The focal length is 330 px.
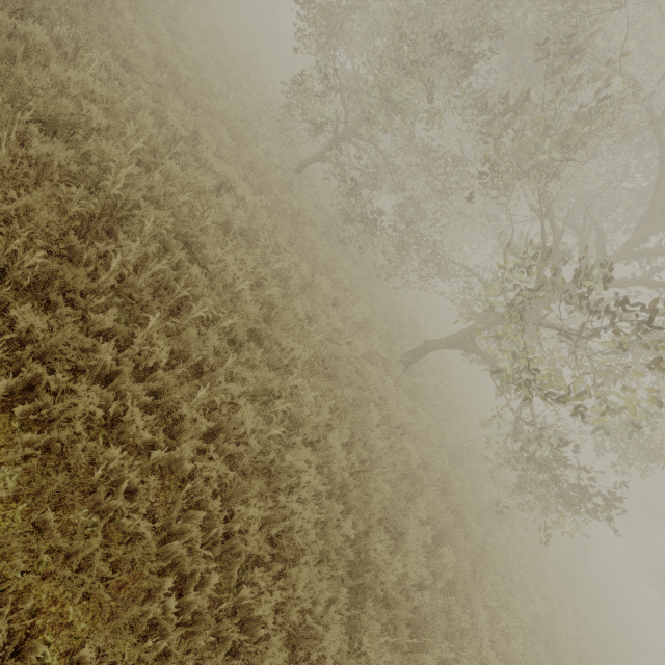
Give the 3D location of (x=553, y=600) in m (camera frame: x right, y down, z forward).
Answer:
(7.09, 8.59, 10.68)

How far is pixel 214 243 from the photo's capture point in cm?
643

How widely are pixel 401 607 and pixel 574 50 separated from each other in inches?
382

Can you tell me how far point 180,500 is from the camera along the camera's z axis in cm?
351

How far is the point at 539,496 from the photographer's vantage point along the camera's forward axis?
9.02m

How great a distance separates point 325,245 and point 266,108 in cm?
698

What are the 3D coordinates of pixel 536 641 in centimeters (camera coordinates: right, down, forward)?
(518, 784, 844)

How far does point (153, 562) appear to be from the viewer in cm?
310

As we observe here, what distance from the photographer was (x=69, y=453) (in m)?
3.15

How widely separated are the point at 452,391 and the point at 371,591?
11.0 metres

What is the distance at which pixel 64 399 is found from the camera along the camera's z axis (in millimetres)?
3174

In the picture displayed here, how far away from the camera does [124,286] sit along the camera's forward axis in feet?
15.0

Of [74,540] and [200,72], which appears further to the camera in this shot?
[200,72]

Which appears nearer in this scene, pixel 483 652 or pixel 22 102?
pixel 22 102

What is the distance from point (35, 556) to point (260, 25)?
3247cm

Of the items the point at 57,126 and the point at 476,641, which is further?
the point at 476,641

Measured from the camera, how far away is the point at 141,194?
5.60 meters

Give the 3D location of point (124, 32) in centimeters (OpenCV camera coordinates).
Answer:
(-494, -711, 789)

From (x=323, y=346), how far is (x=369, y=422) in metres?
2.02

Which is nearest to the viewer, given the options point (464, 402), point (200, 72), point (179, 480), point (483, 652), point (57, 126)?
point (179, 480)

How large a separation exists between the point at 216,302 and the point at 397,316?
846 centimetres

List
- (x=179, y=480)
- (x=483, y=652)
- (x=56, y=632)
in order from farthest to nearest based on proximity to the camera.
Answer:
(x=483, y=652)
(x=179, y=480)
(x=56, y=632)

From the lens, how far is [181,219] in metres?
5.75
